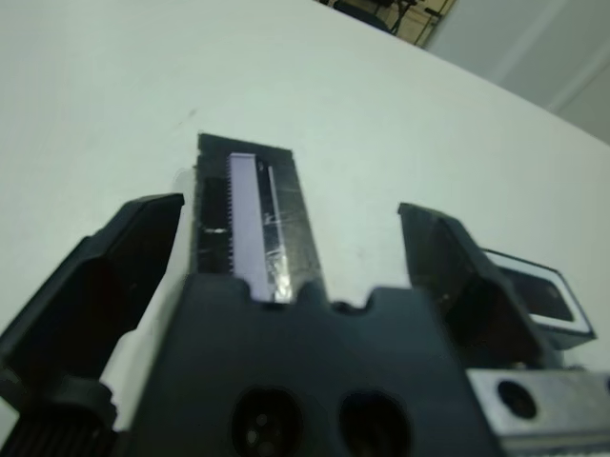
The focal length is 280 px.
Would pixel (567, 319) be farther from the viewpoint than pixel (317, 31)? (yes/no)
no

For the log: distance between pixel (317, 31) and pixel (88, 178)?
The distance is about 38.2 cm.

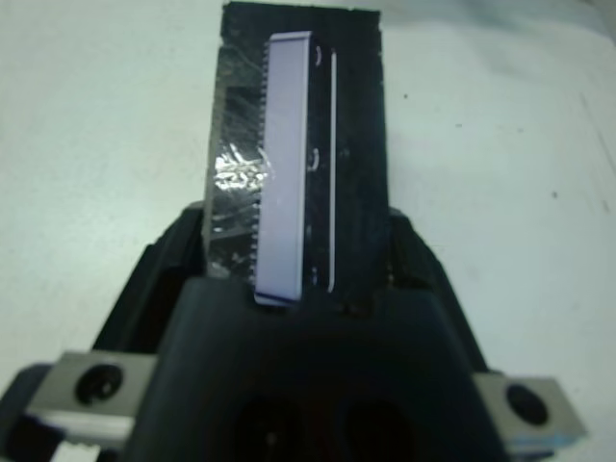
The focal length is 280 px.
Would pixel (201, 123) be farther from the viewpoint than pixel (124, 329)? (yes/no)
yes

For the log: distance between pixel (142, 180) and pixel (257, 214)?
The distance is about 6.6 cm.

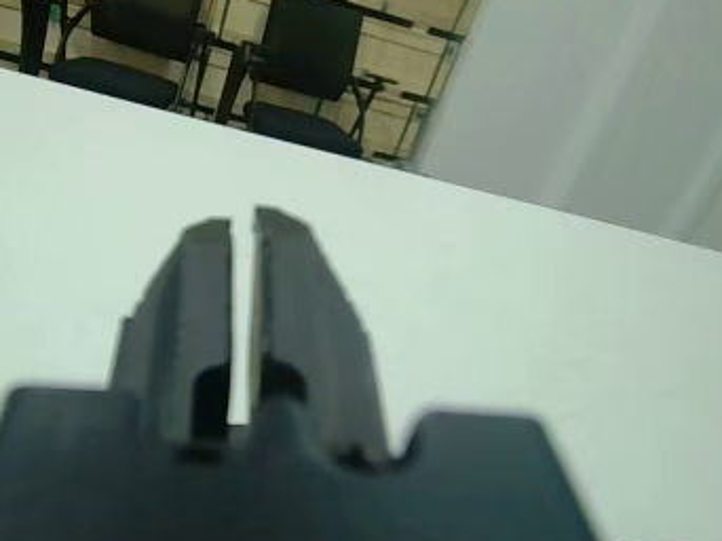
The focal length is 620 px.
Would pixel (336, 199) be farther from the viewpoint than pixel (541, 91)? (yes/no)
no

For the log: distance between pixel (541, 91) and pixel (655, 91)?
The distance is about 40.1 cm.

